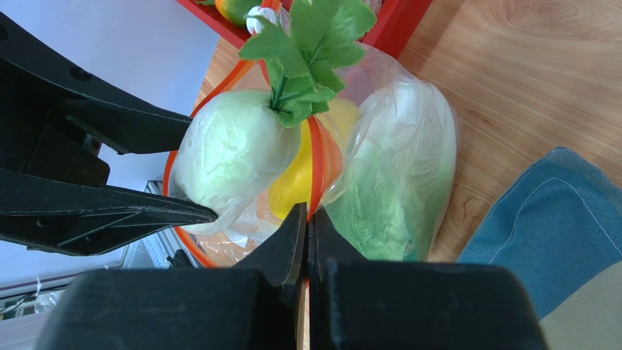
* **the spot at (516, 197) vs the spot at (95, 249) farther:** The spot at (516, 197)
* **distance camera to the spot at (224, 121):** 14 centimetres
* **3D dist the spot at (95, 249) to the spot at (224, 121):** 11 centimetres
* **the spot at (241, 289) / the spot at (92, 245) distance:** 19 centimetres
* **the spot at (95, 92) depth value:** 16 centimetres
* **nearer to lens (the spot at (306, 170) / the spot at (241, 289)):** The spot at (241, 289)
